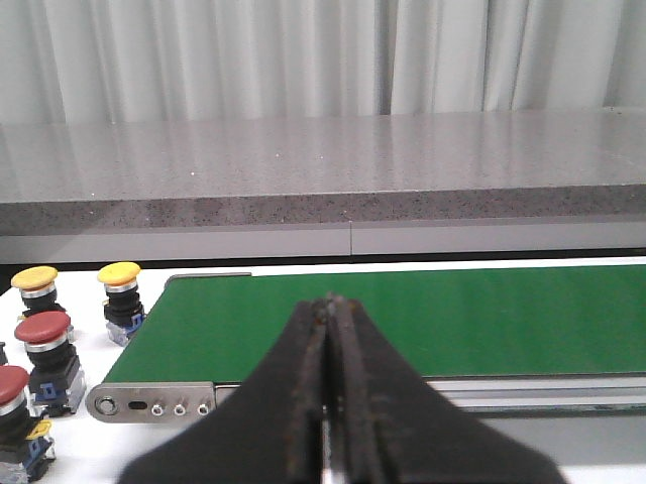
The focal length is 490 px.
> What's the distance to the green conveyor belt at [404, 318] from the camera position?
Approximately 37.5 centimeters.
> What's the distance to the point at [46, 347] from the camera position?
Approximately 37.1 centimeters.
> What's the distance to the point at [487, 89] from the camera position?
Approximately 109.5 centimeters.
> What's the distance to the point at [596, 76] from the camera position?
Approximately 107.9 centimeters.
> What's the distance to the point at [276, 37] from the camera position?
Approximately 103.8 centimeters.
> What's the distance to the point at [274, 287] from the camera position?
Approximately 43.1 centimeters.
